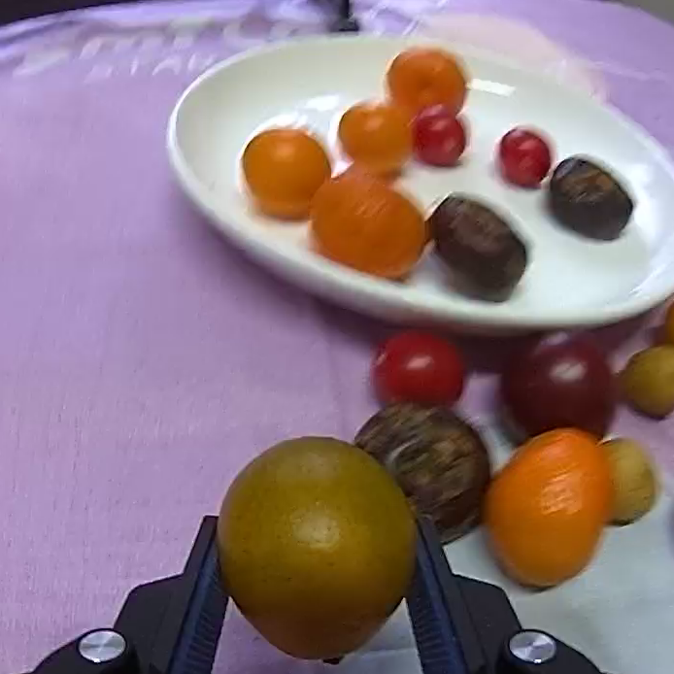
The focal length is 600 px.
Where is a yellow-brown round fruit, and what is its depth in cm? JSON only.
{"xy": [317, 546], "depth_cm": 9.6}
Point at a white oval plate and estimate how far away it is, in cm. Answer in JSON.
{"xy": [664, 274], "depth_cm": 21.2}
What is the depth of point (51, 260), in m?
0.235
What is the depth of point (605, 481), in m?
0.146
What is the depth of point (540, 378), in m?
0.172
